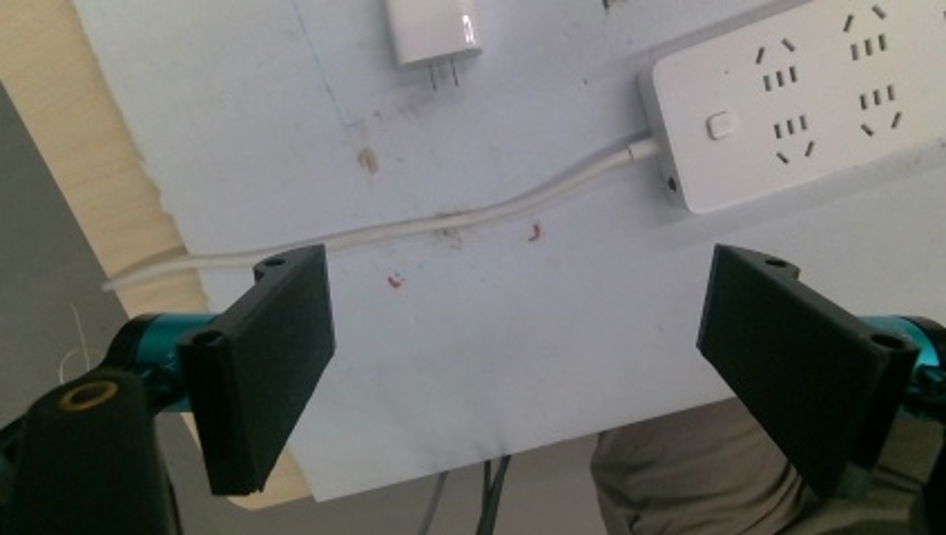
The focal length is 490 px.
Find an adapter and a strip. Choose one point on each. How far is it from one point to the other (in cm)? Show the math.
Adapter: pixel (436, 30), depth ≈ 26.6 cm
Strip: pixel (799, 101), depth ≈ 24.4 cm
Difference across the image ≈ 19.2 cm
Depth difference = 26.6 - 24.4 = 2.2 cm
Straight-line distance = √(difference across the image² + depth difference²) = √(19.2² + 2.2²) = 19.3 cm
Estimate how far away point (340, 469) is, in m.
0.360
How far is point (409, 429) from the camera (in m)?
0.345
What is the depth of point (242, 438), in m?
0.072
